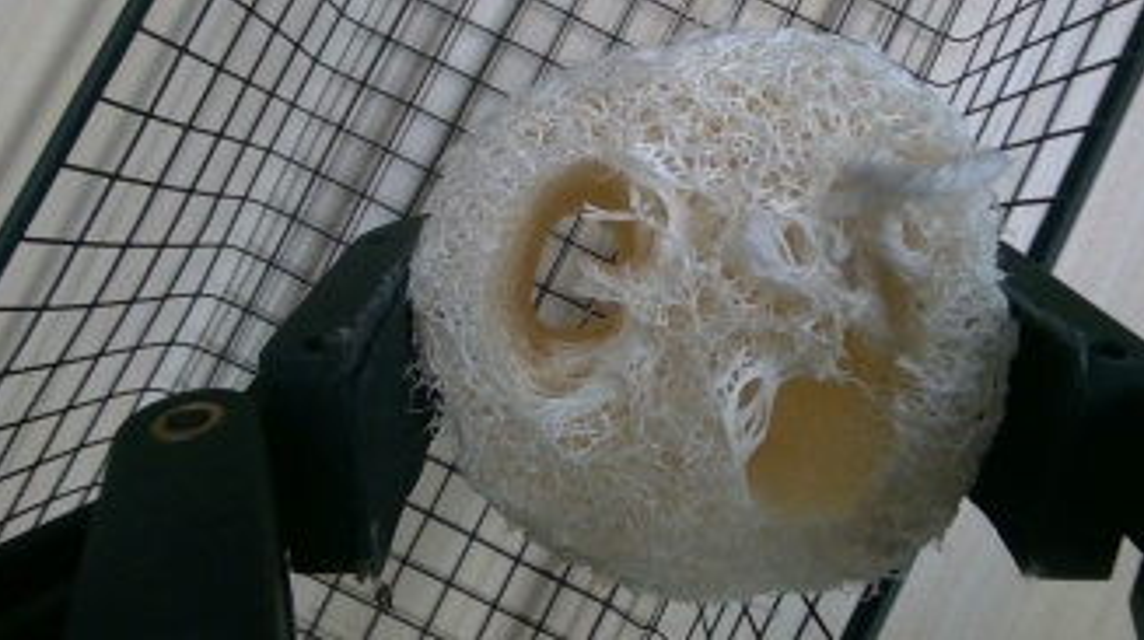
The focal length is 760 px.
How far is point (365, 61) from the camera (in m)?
0.195
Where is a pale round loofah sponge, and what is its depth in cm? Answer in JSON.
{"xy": [725, 438], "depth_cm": 7.3}
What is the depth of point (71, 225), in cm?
19.2
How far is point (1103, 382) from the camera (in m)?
0.067
